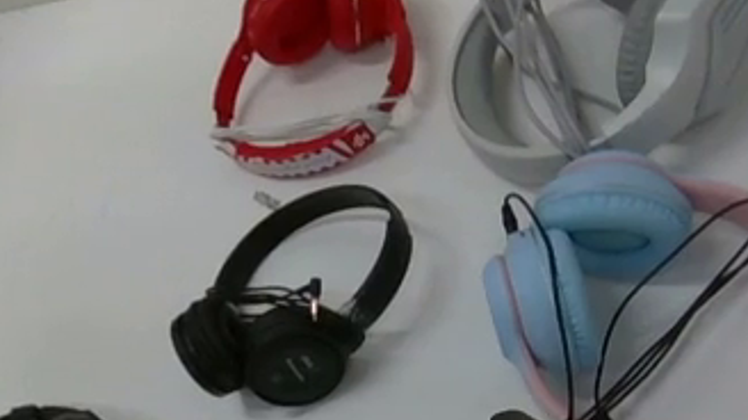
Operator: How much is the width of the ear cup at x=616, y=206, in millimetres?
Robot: Approximately 65 millimetres.
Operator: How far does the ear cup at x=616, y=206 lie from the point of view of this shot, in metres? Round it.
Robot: 0.50 metres or so.
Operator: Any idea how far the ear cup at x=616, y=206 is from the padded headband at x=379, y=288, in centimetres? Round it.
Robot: About 15 centimetres, straight-line.
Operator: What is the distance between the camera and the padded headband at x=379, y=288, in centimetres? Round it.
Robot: Looks like 58 centimetres.
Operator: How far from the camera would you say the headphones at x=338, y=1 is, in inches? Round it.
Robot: It's 28 inches away.
